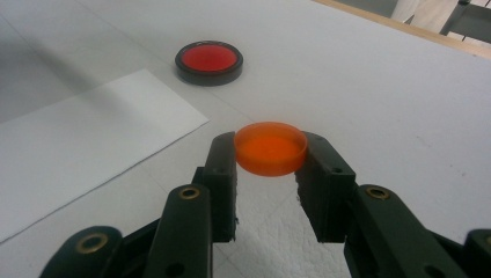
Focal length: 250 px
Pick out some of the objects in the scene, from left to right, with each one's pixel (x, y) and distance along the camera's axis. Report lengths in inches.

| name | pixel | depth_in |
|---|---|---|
| white paper sheet | [52, 155] | 7.0 |
| red and black button | [205, 63] | 9.8 |

